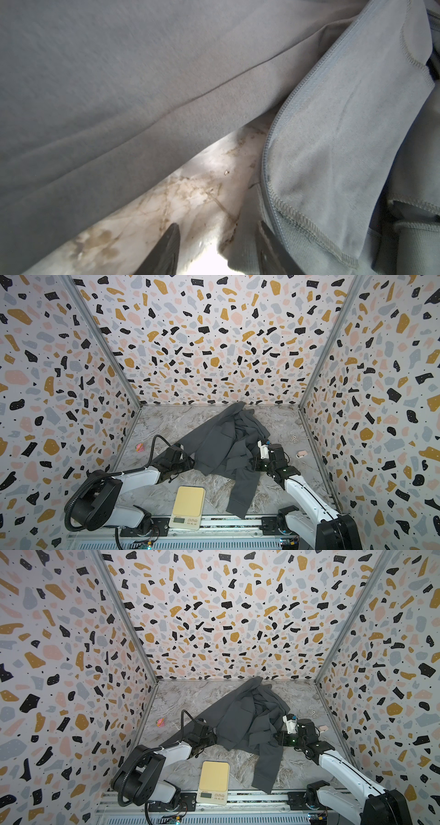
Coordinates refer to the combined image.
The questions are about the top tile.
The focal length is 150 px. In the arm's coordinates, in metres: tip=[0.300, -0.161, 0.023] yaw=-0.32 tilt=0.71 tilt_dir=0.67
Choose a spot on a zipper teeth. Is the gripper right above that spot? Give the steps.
Zipper teeth: pixel (269, 142)
Spot straight below the gripper: (207, 225)
Error right in the picture ≈ 0.037 m
Error up in the picture ≈ 0.053 m
Picture right, in the arm's axes = (cos(yaw), sin(yaw)) = (cos(-0.32), sin(-0.32)) = (0.949, -0.315)
Picture up, in the arm's axes = (-sin(yaw), cos(yaw)) = (0.315, 0.949)
Move = error right · picture right + error up · picture up = 0.037 · (0.949, -0.315) + 0.053 · (0.315, 0.949) = (0.052, 0.039) m
New position = tip + move = (0.300, -0.161) + (0.052, 0.039) = (0.352, -0.122) m
Distance to move = √(0.052² + 0.039²) = 0.065 m
Lined up (within 0.02 m)? 0.065 ≥ 0.02, so no
